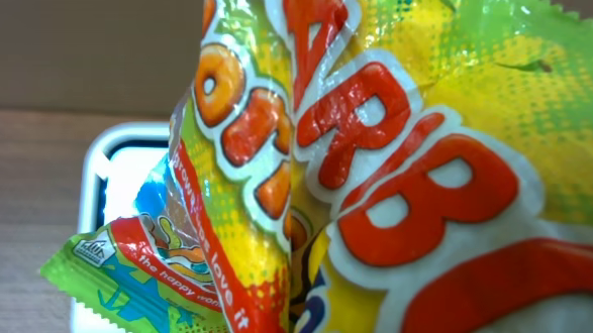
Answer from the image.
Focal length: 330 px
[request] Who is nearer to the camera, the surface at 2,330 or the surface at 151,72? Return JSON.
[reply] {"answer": "surface at 2,330"}
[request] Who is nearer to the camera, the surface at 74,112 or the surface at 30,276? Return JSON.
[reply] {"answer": "surface at 30,276"}
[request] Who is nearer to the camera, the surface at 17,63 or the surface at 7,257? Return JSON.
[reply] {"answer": "surface at 7,257"}
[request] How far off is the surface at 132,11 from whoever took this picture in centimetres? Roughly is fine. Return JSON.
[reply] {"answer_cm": 32}
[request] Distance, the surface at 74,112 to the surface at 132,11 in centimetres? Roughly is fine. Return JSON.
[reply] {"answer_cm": 12}
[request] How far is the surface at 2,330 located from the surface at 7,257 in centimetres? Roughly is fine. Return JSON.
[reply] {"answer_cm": 5}
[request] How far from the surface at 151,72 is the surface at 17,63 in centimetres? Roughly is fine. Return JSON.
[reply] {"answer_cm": 11}
